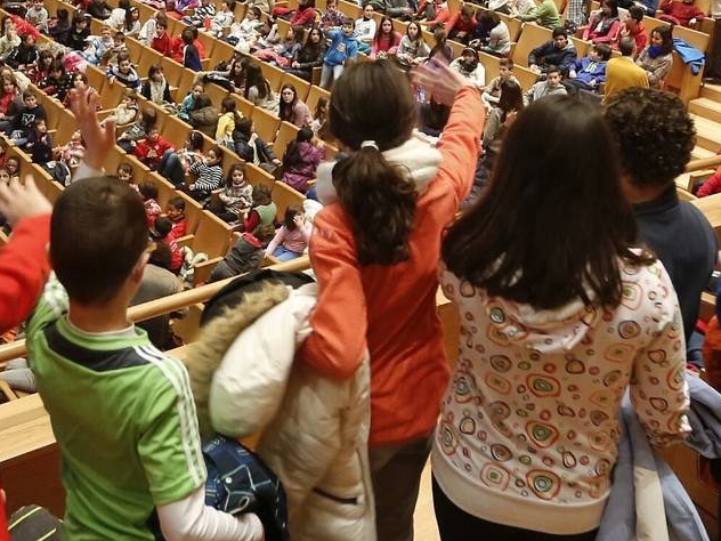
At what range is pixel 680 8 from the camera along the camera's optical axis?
8.35 metres

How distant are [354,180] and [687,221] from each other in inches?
24.3

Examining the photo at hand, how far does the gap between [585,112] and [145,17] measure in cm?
896

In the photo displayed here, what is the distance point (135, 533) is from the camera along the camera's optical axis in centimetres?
141

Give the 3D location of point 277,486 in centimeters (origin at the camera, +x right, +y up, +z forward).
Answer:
(-12, -30, 143)

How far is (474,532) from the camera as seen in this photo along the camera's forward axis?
167 centimetres

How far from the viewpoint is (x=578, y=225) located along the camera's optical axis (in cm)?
139

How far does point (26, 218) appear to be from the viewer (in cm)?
146

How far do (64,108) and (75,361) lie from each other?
7.34m

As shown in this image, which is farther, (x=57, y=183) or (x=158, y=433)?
(x=57, y=183)

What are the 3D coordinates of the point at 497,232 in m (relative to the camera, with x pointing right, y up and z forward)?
(0.19, 0.05, 1.42)

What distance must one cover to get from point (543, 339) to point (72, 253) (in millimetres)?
655

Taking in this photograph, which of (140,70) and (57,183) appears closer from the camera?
(57,183)

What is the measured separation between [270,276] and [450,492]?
465 mm

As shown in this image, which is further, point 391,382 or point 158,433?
point 391,382

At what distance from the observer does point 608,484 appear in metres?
1.63

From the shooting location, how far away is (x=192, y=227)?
255 inches

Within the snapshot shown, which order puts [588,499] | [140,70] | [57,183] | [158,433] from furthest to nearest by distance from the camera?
[140,70] → [57,183] → [588,499] → [158,433]

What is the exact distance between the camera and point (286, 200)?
6504 mm

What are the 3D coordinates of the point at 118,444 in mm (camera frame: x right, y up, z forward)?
(-317, -226, 1331)

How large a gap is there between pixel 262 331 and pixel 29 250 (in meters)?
0.35

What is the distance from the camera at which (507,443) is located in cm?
159

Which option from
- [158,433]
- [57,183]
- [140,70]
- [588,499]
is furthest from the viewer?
[140,70]
